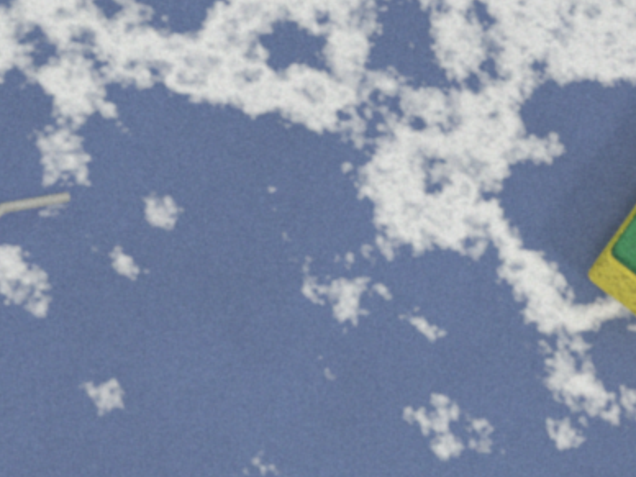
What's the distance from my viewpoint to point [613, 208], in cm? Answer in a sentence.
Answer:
Point [613, 208] is at a depth of 85.5 cm.
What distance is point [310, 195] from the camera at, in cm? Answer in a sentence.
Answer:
The picture puts point [310, 195] at a depth of 82.0 cm.
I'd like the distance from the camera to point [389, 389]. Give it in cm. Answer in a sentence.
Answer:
The camera depth at point [389, 389] is 79.7 cm.
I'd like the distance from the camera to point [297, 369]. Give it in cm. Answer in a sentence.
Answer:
Point [297, 369] lies at roughly 79.0 cm from the camera.
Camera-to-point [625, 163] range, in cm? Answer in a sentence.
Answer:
In camera coordinates, point [625, 163] has a depth of 86.5 cm.
